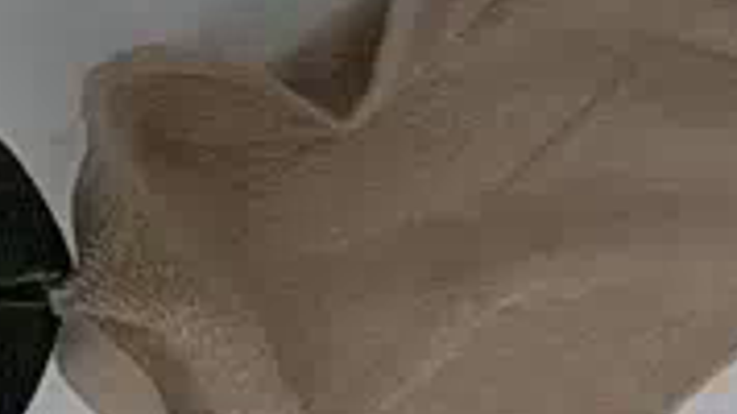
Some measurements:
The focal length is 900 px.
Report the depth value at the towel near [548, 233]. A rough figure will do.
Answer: Roughly 0.34 m.
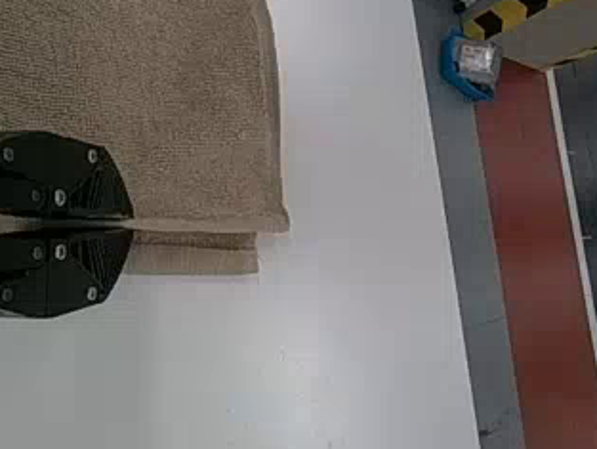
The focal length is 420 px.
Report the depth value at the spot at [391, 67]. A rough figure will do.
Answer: Roughly 0.36 m.
